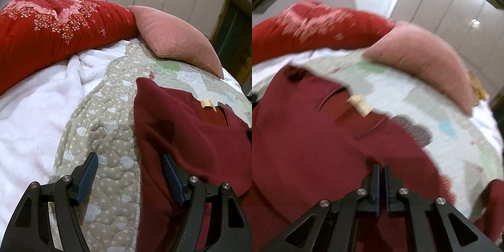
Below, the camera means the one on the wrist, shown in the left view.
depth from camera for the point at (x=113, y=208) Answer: I'd estimate 90 millimetres.
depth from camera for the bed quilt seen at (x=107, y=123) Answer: I'd estimate 142 millimetres.
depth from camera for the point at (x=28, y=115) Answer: I'd estimate 132 millimetres.
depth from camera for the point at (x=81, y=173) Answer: I'd estimate 79 millimetres.
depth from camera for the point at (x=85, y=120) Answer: I'd estimate 134 millimetres.
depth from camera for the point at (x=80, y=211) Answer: I'd estimate 80 millimetres.
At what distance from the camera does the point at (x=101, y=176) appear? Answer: 106 millimetres from the camera.
